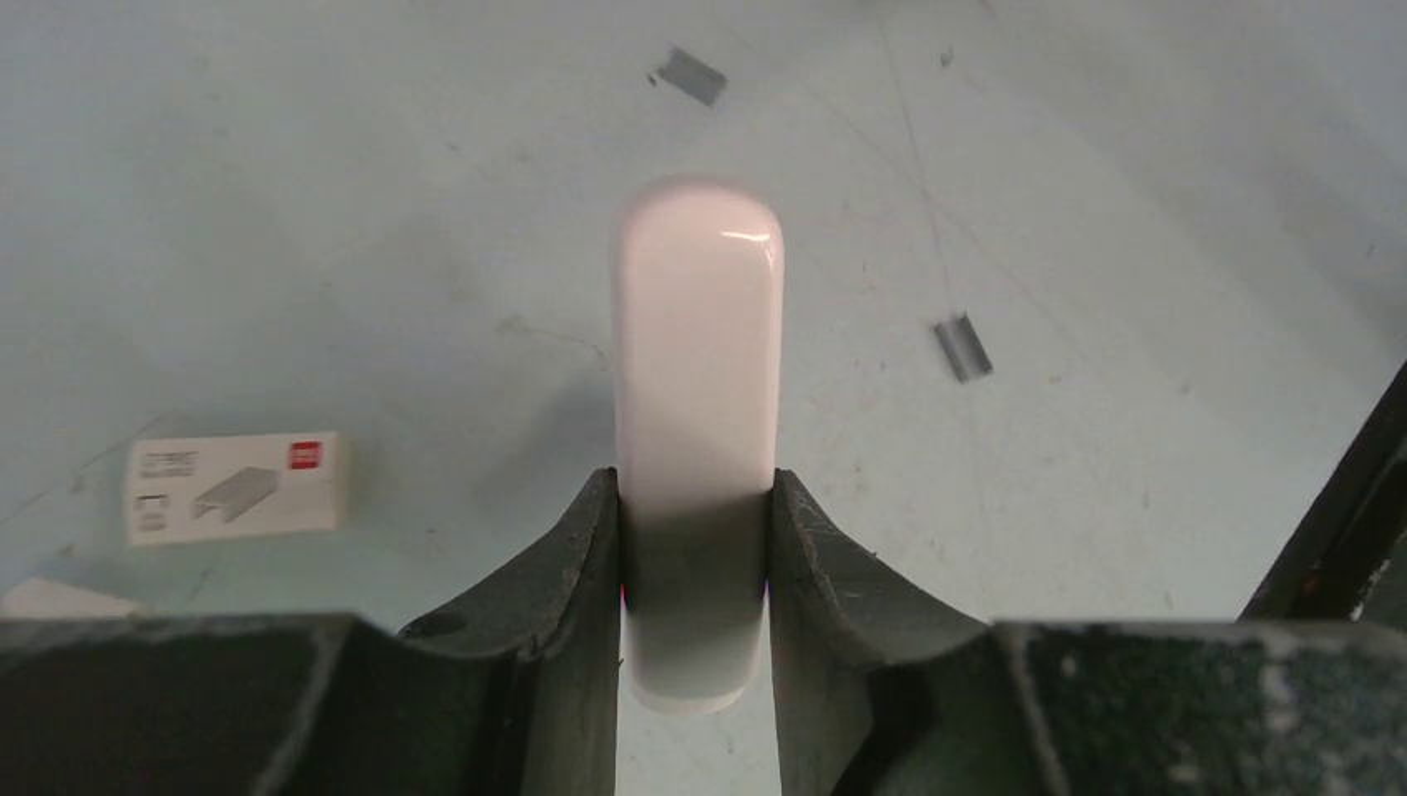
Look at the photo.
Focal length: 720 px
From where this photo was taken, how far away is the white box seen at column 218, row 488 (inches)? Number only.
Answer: 8.0
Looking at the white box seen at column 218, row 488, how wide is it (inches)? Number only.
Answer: 1.1
